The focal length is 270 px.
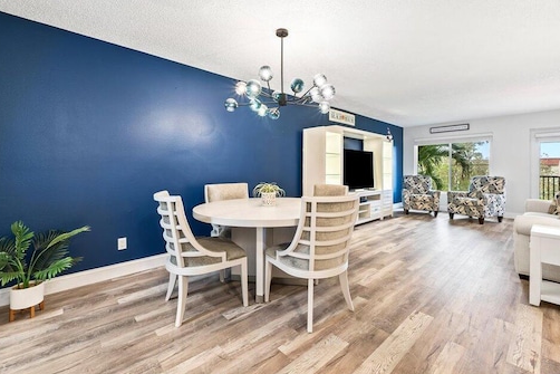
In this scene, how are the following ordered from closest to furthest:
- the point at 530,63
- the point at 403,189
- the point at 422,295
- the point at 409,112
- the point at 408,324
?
the point at 408,324, the point at 422,295, the point at 530,63, the point at 409,112, the point at 403,189

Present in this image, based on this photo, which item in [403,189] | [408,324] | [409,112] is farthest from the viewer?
[403,189]

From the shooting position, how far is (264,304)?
2274 mm

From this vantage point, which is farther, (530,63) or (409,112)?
(409,112)

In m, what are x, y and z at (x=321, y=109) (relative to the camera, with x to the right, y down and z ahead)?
(0.42, -0.77, 2.60)

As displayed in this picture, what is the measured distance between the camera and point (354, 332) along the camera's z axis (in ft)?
6.19

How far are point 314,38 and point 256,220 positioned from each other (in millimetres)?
1798

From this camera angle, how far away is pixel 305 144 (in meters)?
4.50

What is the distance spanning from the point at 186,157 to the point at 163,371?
222 centimetres

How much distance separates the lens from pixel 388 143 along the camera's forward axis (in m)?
5.89

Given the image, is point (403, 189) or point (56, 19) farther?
point (403, 189)

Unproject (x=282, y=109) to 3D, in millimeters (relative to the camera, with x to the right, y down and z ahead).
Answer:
(57, -1250, 4236)

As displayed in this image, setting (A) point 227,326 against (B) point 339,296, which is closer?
(A) point 227,326

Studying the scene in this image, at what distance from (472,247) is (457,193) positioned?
2.44 m

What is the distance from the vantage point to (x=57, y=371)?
162cm

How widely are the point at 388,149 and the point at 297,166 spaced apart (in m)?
2.59

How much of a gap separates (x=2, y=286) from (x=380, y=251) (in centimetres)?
377

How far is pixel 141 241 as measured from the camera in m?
3.01

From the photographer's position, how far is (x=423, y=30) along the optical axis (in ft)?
7.42

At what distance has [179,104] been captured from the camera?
3167 millimetres

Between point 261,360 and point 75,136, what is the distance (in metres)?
2.49

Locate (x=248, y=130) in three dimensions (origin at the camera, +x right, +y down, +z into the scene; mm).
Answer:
(-442, -830, 3825)

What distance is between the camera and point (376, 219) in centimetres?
564
